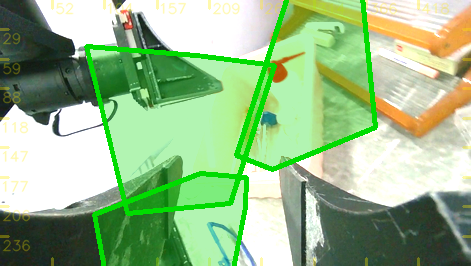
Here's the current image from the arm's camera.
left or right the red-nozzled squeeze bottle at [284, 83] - right
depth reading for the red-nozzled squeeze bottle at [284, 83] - 457 mm
